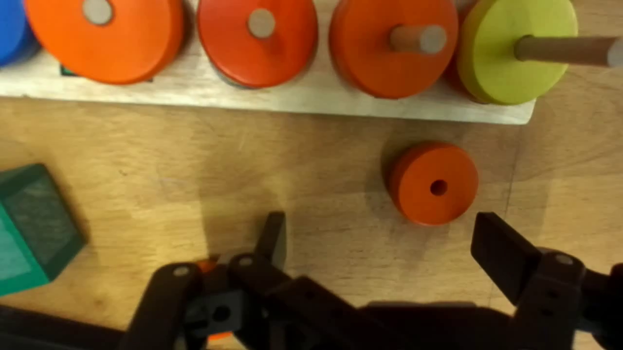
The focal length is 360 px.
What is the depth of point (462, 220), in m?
0.17
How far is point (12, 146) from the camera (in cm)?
13.3
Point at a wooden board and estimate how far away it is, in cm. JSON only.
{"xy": [189, 85], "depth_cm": 12.1}
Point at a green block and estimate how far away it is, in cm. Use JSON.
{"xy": [42, 242], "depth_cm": 12.4}
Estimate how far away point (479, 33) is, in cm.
10.8
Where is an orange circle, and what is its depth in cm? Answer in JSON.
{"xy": [115, 52], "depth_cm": 9.7}
